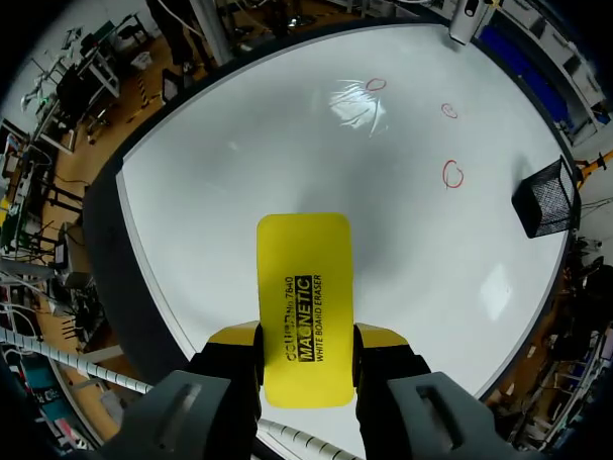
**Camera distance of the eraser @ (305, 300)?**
It's about 9.3 cm away.

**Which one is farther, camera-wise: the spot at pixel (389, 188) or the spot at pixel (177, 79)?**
The spot at pixel (177, 79) is the farther one.

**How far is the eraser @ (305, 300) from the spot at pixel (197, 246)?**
My estimate is 15.5 cm.

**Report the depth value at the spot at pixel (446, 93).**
Close to 22.8 cm.

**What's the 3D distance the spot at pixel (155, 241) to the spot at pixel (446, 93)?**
~45.8 cm

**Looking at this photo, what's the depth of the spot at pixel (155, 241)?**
20.3 cm or so.

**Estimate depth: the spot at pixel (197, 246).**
19.9 cm from the camera.

